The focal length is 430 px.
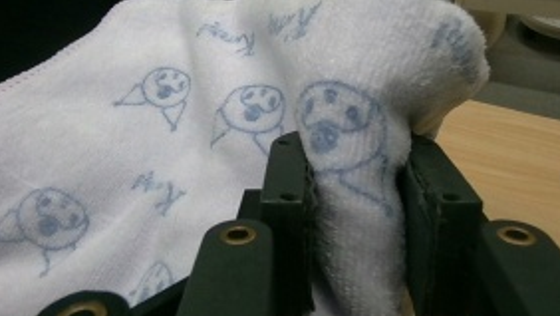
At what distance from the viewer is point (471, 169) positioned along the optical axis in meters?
0.391

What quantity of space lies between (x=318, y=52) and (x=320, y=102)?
12mm

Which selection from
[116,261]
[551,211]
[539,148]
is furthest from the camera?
[539,148]

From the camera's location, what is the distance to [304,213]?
0.254ft

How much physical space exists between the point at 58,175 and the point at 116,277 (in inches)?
1.71

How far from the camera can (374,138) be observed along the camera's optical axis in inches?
3.47

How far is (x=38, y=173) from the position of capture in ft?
0.424

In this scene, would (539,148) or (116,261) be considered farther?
(539,148)

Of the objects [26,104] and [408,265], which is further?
[26,104]

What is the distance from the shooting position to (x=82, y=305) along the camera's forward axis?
0.062 metres

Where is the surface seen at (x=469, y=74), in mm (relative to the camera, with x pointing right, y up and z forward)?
(42, 18, 91)

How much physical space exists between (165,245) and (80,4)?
1.147 metres

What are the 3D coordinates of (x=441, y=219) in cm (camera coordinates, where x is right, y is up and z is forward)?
(2.8, -1.1, 7.3)

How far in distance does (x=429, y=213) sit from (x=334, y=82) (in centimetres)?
3.3

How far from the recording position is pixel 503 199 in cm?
35.6

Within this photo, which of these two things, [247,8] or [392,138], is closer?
[392,138]

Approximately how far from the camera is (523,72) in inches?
59.42

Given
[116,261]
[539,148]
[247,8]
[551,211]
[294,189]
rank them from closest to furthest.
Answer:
[294,189] < [116,261] < [247,8] < [551,211] < [539,148]

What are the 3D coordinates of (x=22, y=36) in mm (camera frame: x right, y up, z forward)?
(-582, 276, 1008)

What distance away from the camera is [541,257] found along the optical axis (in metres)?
0.062

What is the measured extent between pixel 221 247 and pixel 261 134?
48 millimetres

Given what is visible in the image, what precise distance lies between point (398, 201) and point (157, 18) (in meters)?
0.132

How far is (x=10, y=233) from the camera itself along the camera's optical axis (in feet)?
0.393
